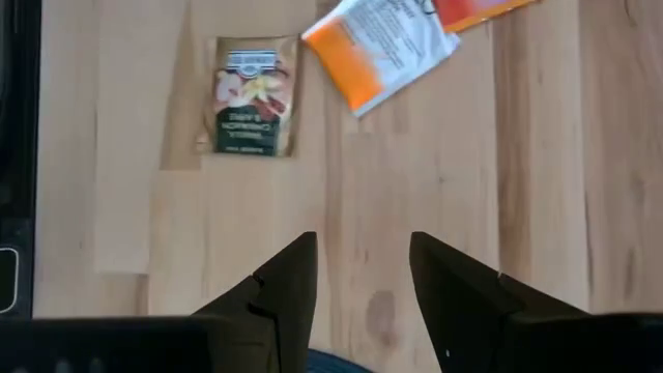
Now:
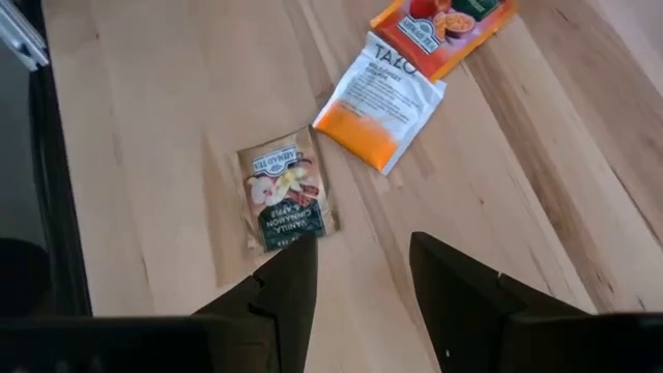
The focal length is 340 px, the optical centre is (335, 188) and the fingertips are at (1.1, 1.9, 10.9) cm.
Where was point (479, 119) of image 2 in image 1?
[477, 92]
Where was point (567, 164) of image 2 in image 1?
[543, 173]
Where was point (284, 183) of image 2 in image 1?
[252, 89]
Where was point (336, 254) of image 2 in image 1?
[279, 180]
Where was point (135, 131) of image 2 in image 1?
out of view
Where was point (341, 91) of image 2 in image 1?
[345, 8]
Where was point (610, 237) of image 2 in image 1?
[548, 256]
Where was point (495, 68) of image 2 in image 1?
[520, 43]
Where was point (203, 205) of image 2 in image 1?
[167, 84]
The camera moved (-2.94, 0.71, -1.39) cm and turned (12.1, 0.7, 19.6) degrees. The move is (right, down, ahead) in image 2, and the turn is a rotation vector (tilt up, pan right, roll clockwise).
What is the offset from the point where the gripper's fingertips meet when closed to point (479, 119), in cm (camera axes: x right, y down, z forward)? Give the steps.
Same point in image 1: (477, 92)
Lens distortion: small
With the camera's turn undone = (477, 92) rotated by (-12.1, -0.7, -19.6) degrees = (439, 127)
Parallax in x = 439 - 479 = -40 px
Pixels from centre = 439 - 335 = 104 px
Depth = (focal length × move right - pixels from centre × move ahead) / parallax = (340 × (-2.94) - 104 × (-1.39)) / (-40) = (-999.6 - (-144.56)) / (-40) = -855.04 / (-40) = 21.4 cm
Right of the camera = (x - centre x) × depth / focal length = (479 - 335) × 21.4 / 340 = 9.1 cm
Down from the camera = (y - centre y) × depth / focal length = (119 - 188) × 21.4 / 340 = -4.3 cm
From the fingertips = (right, down, depth) - fingertips = (9.1, -4.3, 21.4) - (1.1, 1.9, 10.9) = (8.0, -6.2, 10.5) cm
Between the fingers? no
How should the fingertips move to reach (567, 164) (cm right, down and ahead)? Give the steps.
Same point in image 1: (543, 173)
Lens distortion: small
With the camera's turn undone = (543, 173) rotated by (-12.1, -0.7, -19.6) degrees = (531, 176)
Parallax in x = 531 - 567 = -36 px
Pixels from centre = 531 - 335 = 196 px
Depth = (focal length × move right - pixels from centre × move ahead) / parallax = (340 × (-2.94) - 196 × (-1.39)) / (-36) = (-999.6 - (-272.44)) / (-36) = -727.16 / (-36) = 20.2 cm
Right of the camera ≈ 14.0 cm
Down from the camera ≈ -1.4 cm
From the fingertips = (right, down, depth) - fingertips = (14.0, -1.4, 20.2) - (1.1, 1.9, 10.9) = (12.9, -3.3, 9.3) cm
Between the fingers? no
